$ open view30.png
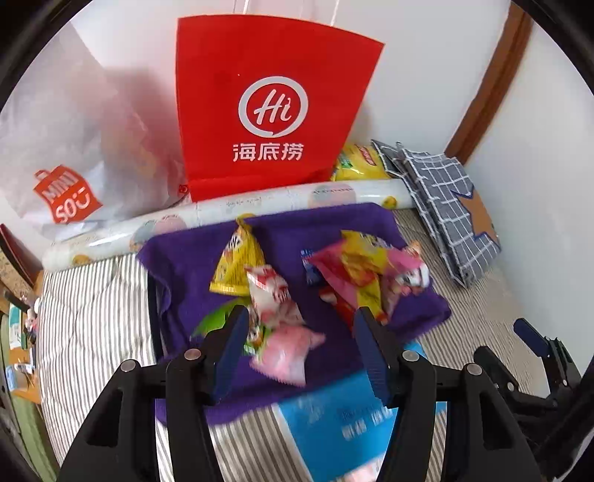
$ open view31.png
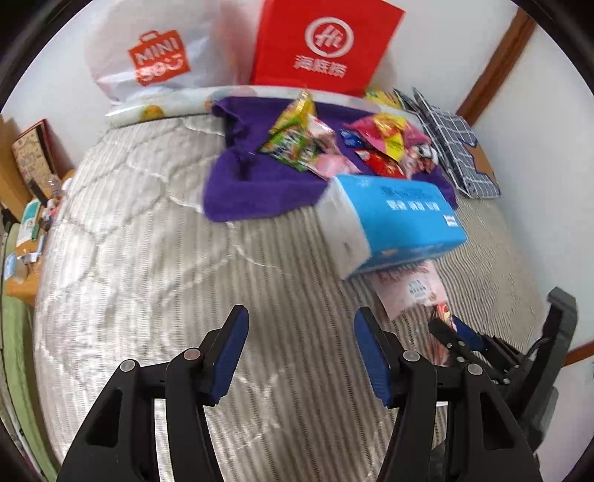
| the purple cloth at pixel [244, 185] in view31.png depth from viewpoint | 19 cm. |
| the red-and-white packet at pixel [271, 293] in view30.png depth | 21 cm. |
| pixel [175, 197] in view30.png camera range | 30 cm. |
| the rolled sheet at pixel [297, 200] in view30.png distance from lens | 30 cm. |
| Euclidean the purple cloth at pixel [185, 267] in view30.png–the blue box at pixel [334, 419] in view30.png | 23 cm. |
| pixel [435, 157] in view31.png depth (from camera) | 29 cm. |
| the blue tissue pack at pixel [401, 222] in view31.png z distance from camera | 19 cm. |
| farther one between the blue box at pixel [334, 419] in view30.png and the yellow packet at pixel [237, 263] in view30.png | The yellow packet. |
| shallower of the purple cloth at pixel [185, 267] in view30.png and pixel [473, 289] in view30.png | The purple cloth at pixel [185, 267] in view30.png. |
